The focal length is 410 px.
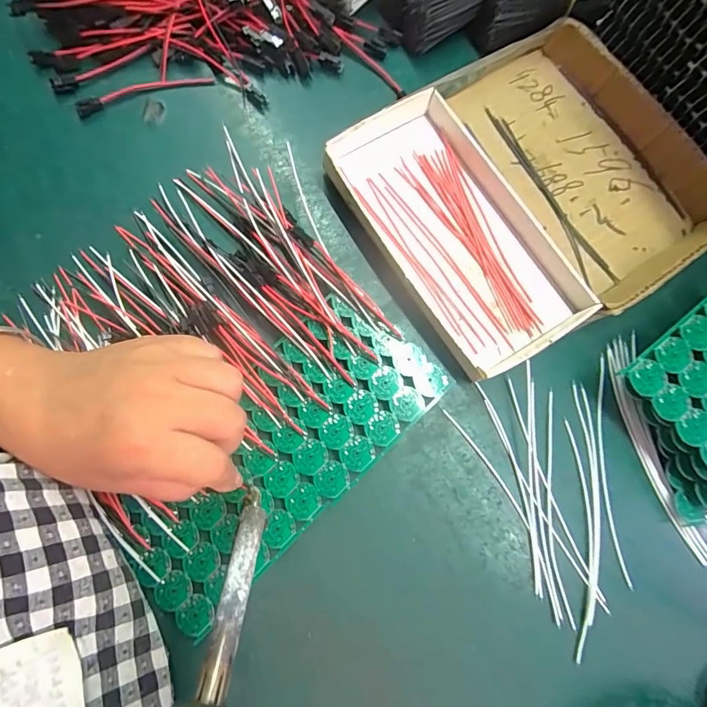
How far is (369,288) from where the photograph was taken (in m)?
0.287

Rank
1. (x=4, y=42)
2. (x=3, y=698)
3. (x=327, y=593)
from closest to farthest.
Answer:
(x=3, y=698), (x=327, y=593), (x=4, y=42)

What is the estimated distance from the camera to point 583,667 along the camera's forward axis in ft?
0.810

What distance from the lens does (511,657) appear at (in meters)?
0.246

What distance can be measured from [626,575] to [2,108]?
0.532 metres

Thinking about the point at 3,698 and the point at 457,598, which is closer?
the point at 3,698

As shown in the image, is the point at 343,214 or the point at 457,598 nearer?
the point at 457,598

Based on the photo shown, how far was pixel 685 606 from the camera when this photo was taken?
262 millimetres

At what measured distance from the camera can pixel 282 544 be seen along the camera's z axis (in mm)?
236

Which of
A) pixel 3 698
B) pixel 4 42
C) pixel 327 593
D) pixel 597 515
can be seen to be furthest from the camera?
pixel 4 42

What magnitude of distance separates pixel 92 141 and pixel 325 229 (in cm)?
18.3

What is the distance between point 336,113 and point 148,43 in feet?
0.488

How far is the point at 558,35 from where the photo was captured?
1.053 ft

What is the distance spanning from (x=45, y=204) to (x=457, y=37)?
330 millimetres

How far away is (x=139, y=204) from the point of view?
285mm

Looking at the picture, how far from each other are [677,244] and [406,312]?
0.611 feet

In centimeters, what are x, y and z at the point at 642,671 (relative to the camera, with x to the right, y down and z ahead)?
(16.7, 18.6, 24.9)

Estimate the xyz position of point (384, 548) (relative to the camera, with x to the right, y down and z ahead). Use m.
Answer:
(0.018, 0.121, 0.252)

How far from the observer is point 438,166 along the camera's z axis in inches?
12.09

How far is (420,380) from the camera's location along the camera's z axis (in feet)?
0.876

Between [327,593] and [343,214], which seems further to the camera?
[343,214]

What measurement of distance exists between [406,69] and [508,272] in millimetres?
180

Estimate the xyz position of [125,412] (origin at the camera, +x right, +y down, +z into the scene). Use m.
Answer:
(-0.103, 0.027, 0.175)
